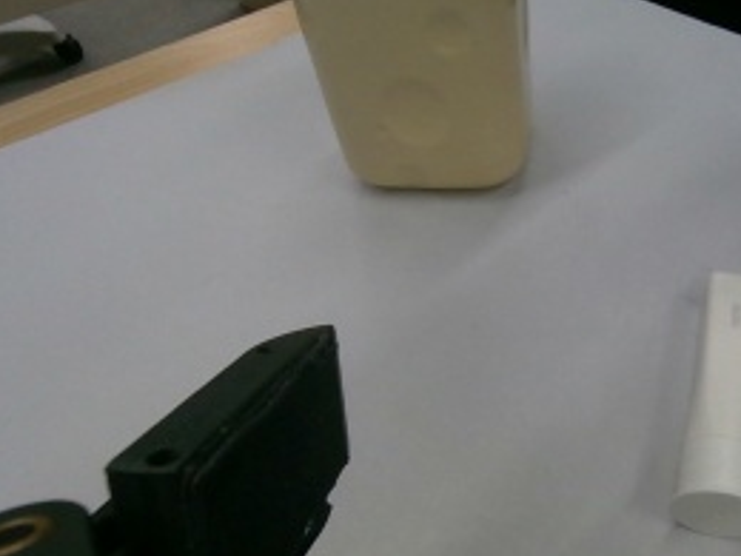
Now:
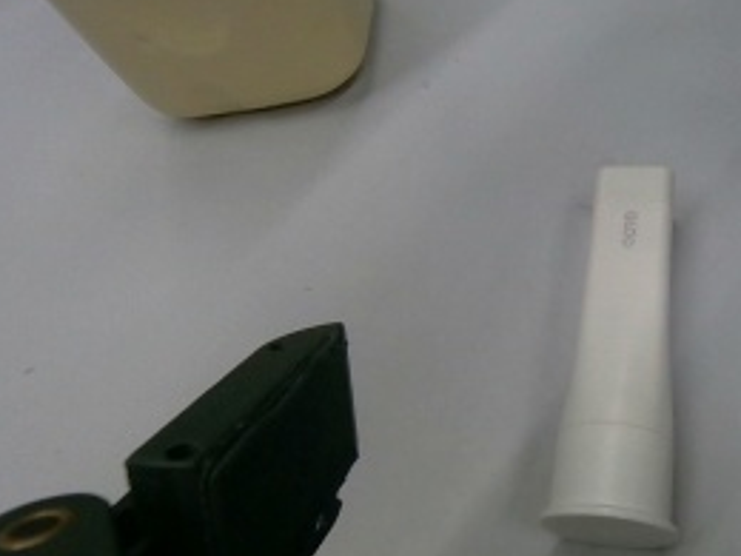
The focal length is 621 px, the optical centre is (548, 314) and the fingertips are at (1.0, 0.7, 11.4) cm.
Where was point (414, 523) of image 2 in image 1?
[561, 504]
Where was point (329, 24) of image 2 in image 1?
[510, 139]
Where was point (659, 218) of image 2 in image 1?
out of view
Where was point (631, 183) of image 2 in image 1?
[735, 285]
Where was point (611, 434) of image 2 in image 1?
[727, 444]
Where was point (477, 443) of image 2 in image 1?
[609, 453]
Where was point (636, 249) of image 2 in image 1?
out of view
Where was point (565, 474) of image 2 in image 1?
[693, 469]
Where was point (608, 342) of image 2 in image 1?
[723, 385]
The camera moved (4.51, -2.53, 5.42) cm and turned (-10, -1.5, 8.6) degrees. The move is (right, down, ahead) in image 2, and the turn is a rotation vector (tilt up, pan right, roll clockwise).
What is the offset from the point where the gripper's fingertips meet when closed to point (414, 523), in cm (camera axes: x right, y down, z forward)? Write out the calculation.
In image 1: (561, 504)
Lens distortion: small
Without the rotation = (561, 504) rotated by (10, 1.5, -8.6) degrees = (596, 386)
Parallax in x = 596 - 414 = 182 px
Pixels from centre = 596 - 548 = 48 px
Depth = (focal length * move right - pixels from centre * move ahead) / parallax = (621 * 4.51 - 48 * 5.42) / 182 = (2800.71 - 260.16) / 182 = 2540.55 / 182 = 14.0 cm
Right of the camera = (x - centre x) * depth / focal length = (414 - 548) * 14.0 / 621 = -3.0 cm
Down from the camera = (y - centre y) * depth / focal length = (523 - 314) * 14.0 / 621 = 4.7 cm
From the fingertips = (right, down, depth) - fingertips = (-3.0, 4.7, 14.0) - (1.0, 0.7, 11.4) = (-4.0, 4.0, 2.6) cm
If I closed now, would that point be between the fingertips? no
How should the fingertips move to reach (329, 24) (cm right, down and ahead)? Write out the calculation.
In image 1: (510, 139)
Lens distortion: small
Without the rotation = (510, 139) rotated by (10, 1.5, -8.6) degrees = (488, 23)
Parallax in x = 488 - 329 = 159 px
Pixels from centre = 488 - 548 = -60 px
Depth = (focal length * move right - pixels from centre * move ahead) / parallax = (621 * 4.51 - (-60) * 5.42) / 159 = (2800.71 - (-325.2)) / 159 = 3125.91 / 159 = 19.7 cm
Right of the camera = (x - centre x) * depth / focal length = (329 - 548) * 19.7 / 621 = -6.9 cm
Down from the camera = (y - centre y) * depth / focal length = (24 - 314) * 19.7 / 621 = -9.2 cm
From the fingertips = (right, down, depth) - fingertips = (-6.9, -9.2, 19.7) - (1.0, 0.7, 11.4) = (-7.9, -9.9, 8.3) cm
If I closed now, would that point be between the fingertips? no
